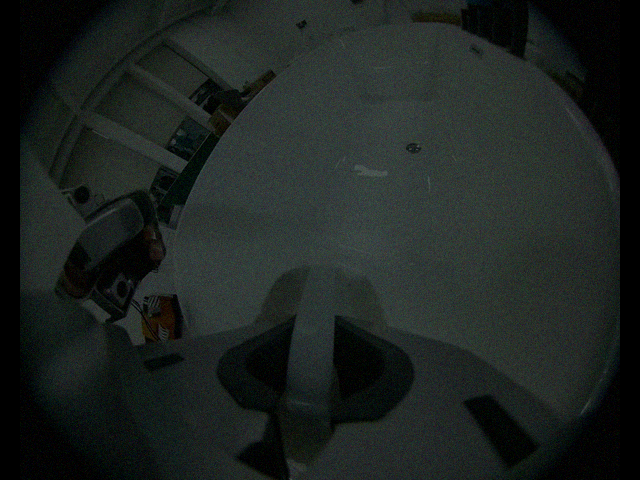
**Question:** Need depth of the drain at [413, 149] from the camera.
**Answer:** 475 mm

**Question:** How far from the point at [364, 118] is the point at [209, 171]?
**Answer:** 849 mm

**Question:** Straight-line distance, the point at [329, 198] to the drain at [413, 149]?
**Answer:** 436 mm

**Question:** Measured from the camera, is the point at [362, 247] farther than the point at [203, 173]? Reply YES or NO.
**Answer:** YES

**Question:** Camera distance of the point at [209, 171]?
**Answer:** 309 mm

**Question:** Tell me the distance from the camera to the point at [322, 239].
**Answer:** 566 mm

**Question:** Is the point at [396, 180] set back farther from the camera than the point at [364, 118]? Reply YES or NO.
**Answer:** NO

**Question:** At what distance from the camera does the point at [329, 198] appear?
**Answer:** 608 mm

